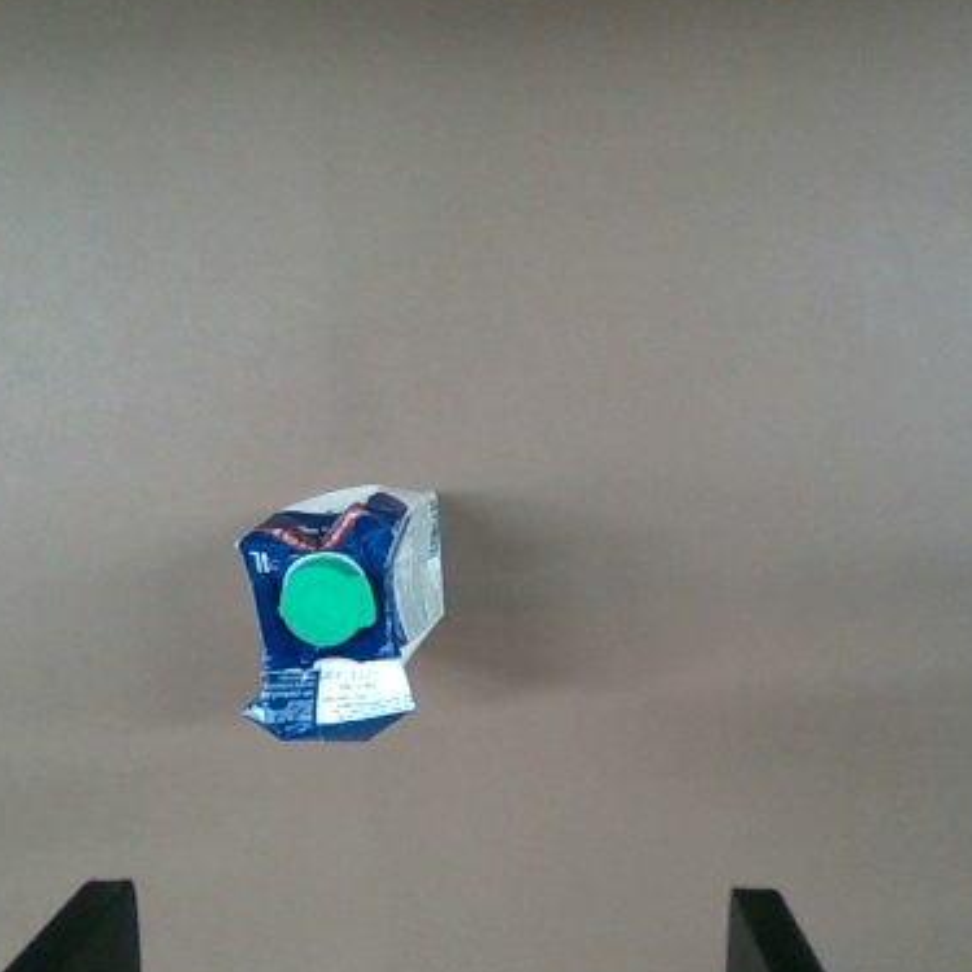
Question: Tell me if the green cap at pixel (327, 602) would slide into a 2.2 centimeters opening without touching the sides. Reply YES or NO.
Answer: NO

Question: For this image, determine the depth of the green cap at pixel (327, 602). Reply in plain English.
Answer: In this image, the depth of the green cap at pixel (327, 602) is roughly 14.2 inches.

